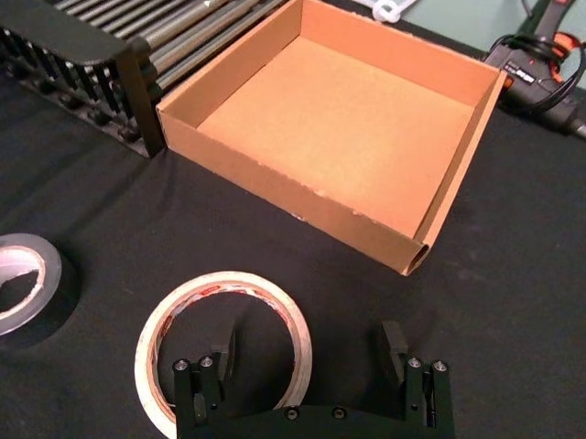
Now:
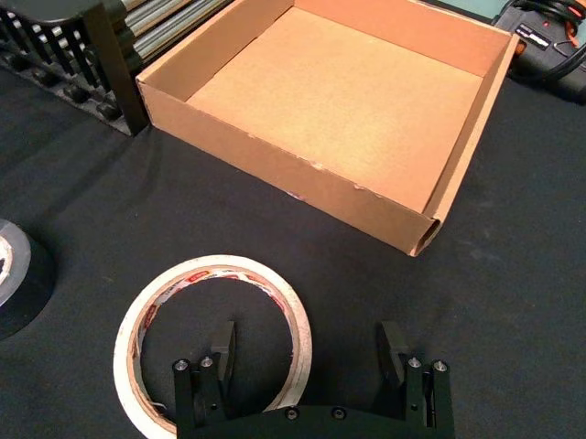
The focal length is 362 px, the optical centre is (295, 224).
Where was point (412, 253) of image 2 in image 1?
[404, 273]
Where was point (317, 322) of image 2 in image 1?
[317, 334]
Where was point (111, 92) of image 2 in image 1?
[133, 119]
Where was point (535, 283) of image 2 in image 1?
[515, 302]
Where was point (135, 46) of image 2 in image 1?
[156, 78]
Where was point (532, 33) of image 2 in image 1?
[519, 69]
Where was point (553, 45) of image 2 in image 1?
[538, 81]
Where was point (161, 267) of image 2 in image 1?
[177, 281]
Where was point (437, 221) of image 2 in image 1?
[426, 246]
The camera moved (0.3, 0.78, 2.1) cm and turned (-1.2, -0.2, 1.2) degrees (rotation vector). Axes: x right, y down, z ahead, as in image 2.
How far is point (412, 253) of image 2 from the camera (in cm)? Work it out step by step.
Match in image 1: (404, 273)
Lens distortion: small
With the camera's turn undone = (404, 273) rotated by (1.2, 0.2, -1.2) degrees = (406, 263)
Disparity in y = 263 − 253 = 10 px
Pixels from centre = 263 − 224 = 39 px
Depth = (focal length × move down − pixels from centre × move ahead) ÷ disparity = (362 × 0.78 − 39 × 2.1) ÷ 10 = (282.36 − 81.9) ÷ 10 = 200.46 ÷ 10 = 20.0 cm
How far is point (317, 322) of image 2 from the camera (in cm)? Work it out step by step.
Match in image 1: (317, 334)
Lens distortion: small
With the camera's turn undone = (317, 334) rotated by (1.2, 0.2, -1.2) degrees = (320, 325)
Disparity in x = 320 − 317 = 3 px, too small to triangulate
Estimated depth ≈ 18.7 cm
